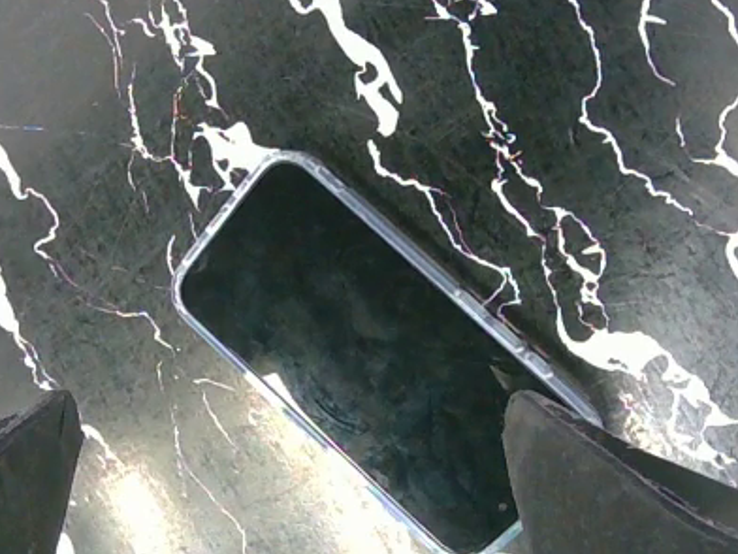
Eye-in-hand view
Question: What's the distance to the point at x=450, y=36 from the camera position?
Answer: About 24.5 cm

Question: Between the point at x=285, y=443 and the point at x=450, y=36, how far is it?
Answer: About 15.7 cm

Question: Along the viewing direction, how far away is the point at x=123, y=78?
Answer: About 26.9 cm

Question: what is distance of the point at x=723, y=48 to the camera
Answer: About 23.2 cm

Question: Quick check: how far is the point at x=136, y=551 from the point at x=723, y=48?
Answer: About 28.4 cm

Question: Is the point at x=200, y=342 at less than 40 cm from the camera? (yes/no)
Answer: Yes

Question: Tell me how far into the scene the point at x=285, y=443 sits, measured from the camera.
Answer: About 28.0 cm

